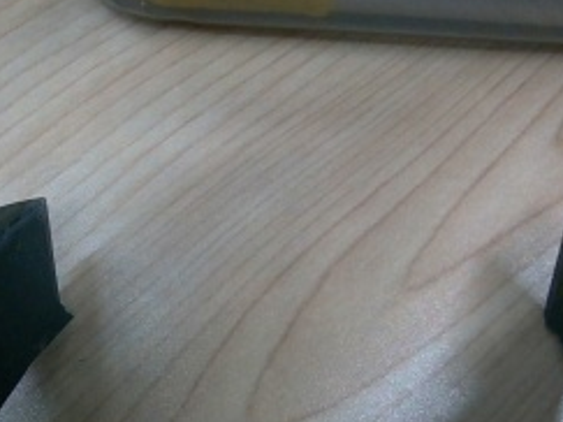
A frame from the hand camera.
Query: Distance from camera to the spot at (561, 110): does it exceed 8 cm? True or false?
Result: True
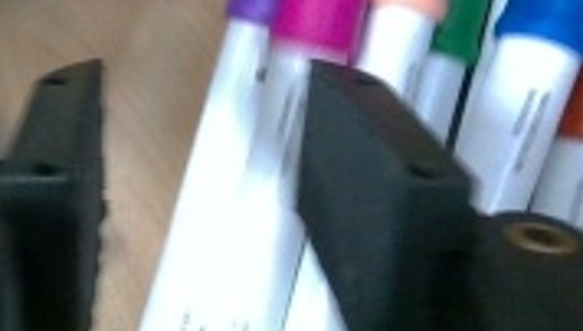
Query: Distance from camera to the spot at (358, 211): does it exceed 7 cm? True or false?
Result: True
